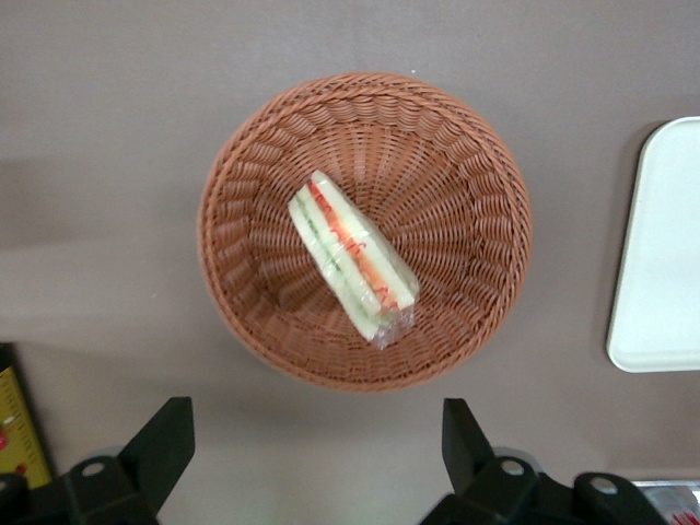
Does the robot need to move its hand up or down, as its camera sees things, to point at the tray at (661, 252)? up
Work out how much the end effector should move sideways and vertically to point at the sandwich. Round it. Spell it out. right by one centimetre and up by three centimetres
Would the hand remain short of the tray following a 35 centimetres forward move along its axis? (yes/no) no
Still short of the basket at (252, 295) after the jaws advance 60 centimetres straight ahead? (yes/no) no
